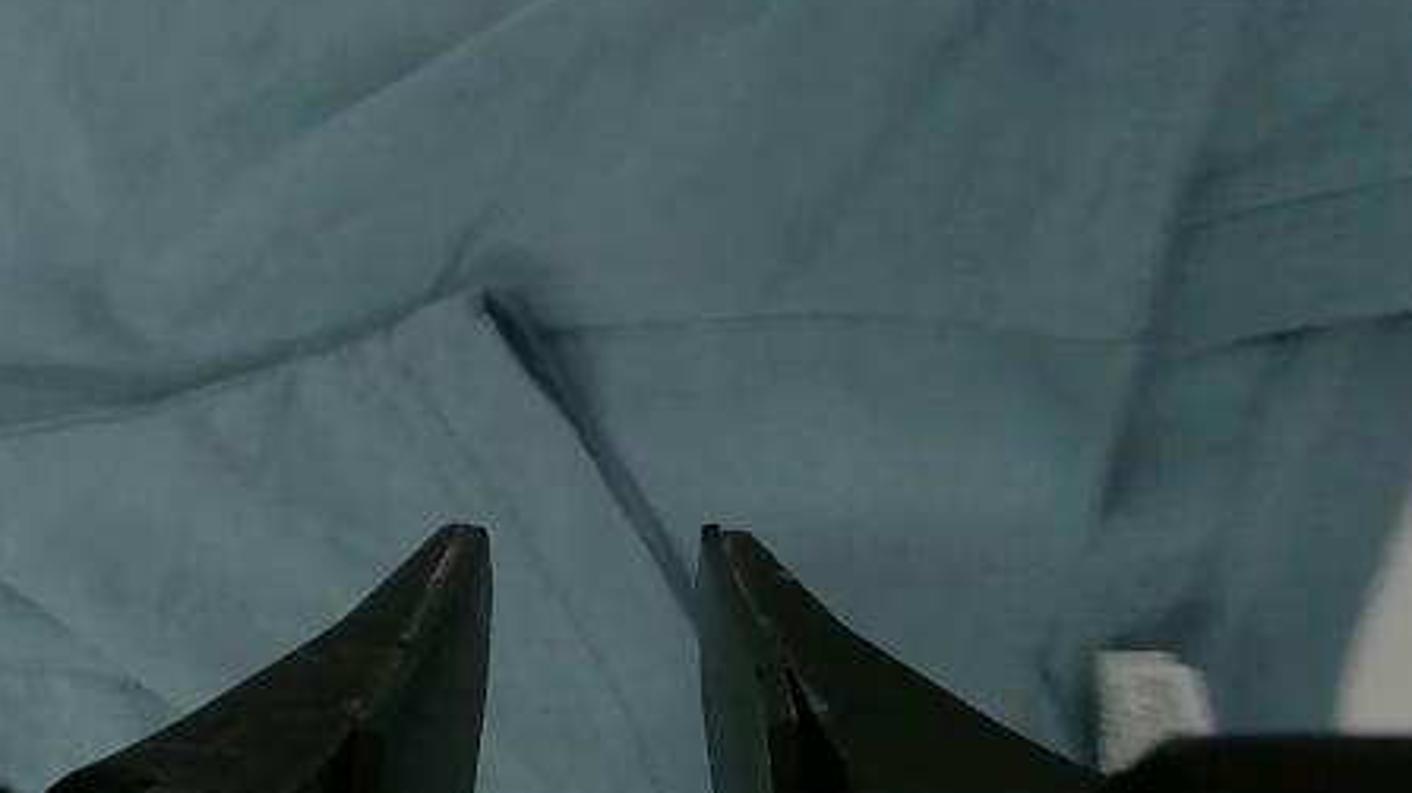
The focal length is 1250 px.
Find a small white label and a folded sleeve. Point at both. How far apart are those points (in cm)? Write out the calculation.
Small white label: pixel (1145, 709), depth: about 21.0 cm
Folded sleeve: pixel (1012, 200), depth: about 20.0 cm
Gap in the image plane: about 8.9 cm
Depth gap = 21.0 - 20.0 = 1.0 cm
Distance = sqrt(gap in the image plane^2 + depth gap^2) = sqrt(8.9^2 + 1.0^2) = 9.0 cm
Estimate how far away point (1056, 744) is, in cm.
21.9
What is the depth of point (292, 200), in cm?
22.2
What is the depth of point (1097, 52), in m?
0.188
